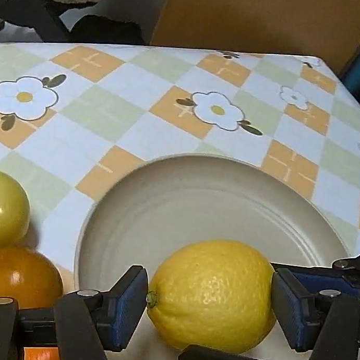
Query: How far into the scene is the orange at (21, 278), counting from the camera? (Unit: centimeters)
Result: roughly 17.0 centimeters
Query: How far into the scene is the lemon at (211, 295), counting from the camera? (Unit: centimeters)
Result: roughly 14.5 centimeters
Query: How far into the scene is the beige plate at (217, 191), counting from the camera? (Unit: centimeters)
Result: roughly 28.6 centimeters
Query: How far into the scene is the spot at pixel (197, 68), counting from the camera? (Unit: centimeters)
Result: roughly 41.0 centimeters
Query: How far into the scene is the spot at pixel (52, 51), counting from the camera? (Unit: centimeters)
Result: roughly 34.9 centimeters
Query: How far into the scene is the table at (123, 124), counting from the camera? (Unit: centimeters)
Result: roughly 31.7 centimeters
